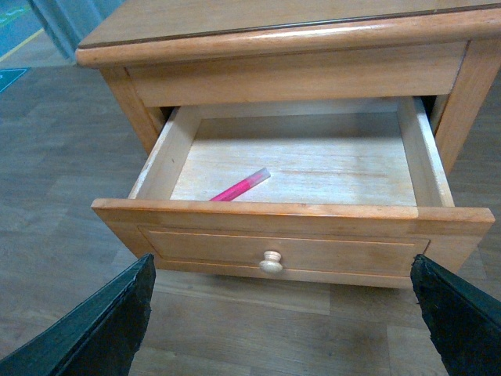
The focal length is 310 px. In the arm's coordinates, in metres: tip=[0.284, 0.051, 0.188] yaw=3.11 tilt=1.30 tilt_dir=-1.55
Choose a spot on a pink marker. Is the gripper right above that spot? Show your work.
Pink marker: at (239, 185)
Where the gripper would land: below the picture
Error right in the picture ≈ -0.065 m
Error up in the picture ≈ 0.255 m
Picture right, in the arm's axes = (cos(yaw), sin(yaw)) = (cos(3.11), sin(3.11)) = (-1.000, 0.032)
Picture up, in the arm's axes = (-sin(yaw), cos(yaw)) = (-0.032, -1.000)
Move = error right × picture right + error up × picture up = -0.065 × (-1.000, 0.032) + 0.255 × (-0.032, -1.000) = (0.057, -0.257) m
New position = tip + move = (0.284, 0.051) + (0.057, -0.257) = (0.341, -0.206) m
Distance to move = √(0.057² + (-0.257)²) = 0.263 m
Lined up (within 0.02 m)? 0.263 ≥ 0.02, so no
